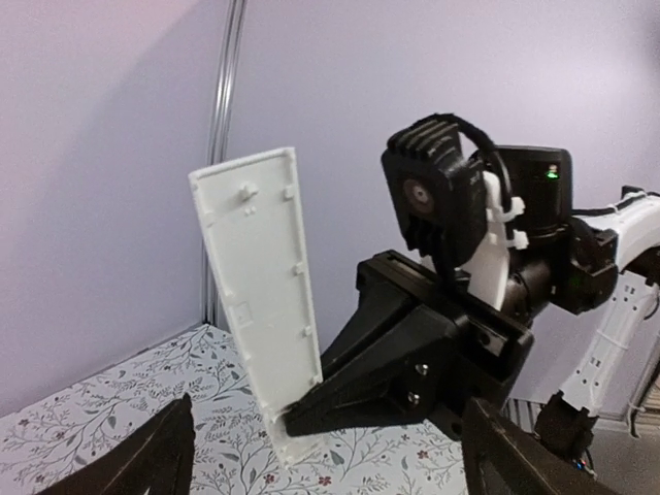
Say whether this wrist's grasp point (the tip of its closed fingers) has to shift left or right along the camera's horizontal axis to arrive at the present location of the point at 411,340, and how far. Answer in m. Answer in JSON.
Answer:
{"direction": "right", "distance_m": 0.034}

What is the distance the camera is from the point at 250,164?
8.6 centimetres

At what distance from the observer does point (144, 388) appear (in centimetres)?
52.9

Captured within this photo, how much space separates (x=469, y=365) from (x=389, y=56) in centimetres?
61.8

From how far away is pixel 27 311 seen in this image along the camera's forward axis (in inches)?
16.17

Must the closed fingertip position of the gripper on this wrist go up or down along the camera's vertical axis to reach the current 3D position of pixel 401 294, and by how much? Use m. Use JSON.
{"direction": "up", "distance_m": 0.028}

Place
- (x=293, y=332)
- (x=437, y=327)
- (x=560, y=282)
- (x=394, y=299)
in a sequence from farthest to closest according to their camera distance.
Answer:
(x=560, y=282) → (x=394, y=299) → (x=437, y=327) → (x=293, y=332)

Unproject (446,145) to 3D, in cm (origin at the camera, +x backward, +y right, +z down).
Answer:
(-11.3, 4.1, -3.3)

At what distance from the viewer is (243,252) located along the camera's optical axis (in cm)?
9.4

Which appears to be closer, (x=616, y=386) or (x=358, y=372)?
(x=358, y=372)

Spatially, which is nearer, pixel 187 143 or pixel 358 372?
pixel 358 372

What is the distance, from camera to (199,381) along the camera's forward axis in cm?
58.6

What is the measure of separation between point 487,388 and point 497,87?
22.58 inches

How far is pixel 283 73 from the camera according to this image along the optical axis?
693mm

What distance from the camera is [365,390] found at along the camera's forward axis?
0.150m

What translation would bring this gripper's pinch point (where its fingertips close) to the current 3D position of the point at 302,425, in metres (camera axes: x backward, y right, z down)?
(-0.037, -0.010, 0.022)

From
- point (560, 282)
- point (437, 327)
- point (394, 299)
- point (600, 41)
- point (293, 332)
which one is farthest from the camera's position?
point (600, 41)

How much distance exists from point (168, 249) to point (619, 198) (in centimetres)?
90.1

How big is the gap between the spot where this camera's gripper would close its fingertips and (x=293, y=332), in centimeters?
3.3

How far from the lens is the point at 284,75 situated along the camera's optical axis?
0.693 meters

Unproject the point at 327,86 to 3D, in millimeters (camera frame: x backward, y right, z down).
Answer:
(-661, 0, -316)

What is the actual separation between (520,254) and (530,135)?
17.52 inches

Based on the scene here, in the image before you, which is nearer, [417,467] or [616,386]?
[417,467]

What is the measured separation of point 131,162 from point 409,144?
0.608 meters

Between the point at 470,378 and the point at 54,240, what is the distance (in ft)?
1.949

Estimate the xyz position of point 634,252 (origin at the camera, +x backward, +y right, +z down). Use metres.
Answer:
(-0.273, 0.323, 0.009)

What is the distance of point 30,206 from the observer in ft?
1.310
